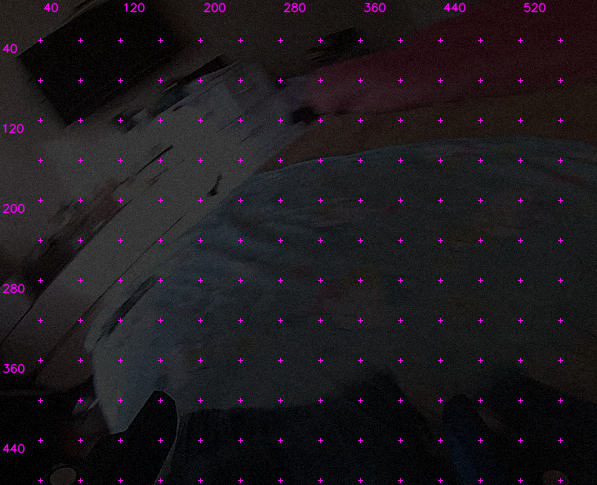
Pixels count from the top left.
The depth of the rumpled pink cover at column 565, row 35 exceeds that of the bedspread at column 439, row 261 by 0.123 meters.
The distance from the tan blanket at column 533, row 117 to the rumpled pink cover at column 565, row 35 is 0.203 meters.
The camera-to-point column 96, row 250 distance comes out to 1.473 meters.
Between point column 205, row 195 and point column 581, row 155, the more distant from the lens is point column 205, row 195.
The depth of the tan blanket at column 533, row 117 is 0.443 meters.
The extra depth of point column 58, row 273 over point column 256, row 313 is 1.059 meters.
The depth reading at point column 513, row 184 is 0.348 meters.
